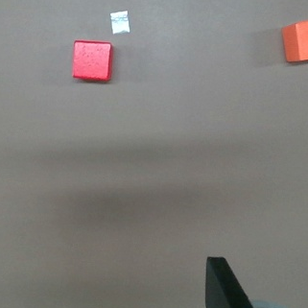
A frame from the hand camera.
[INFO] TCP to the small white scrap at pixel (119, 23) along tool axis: 382 millimetres
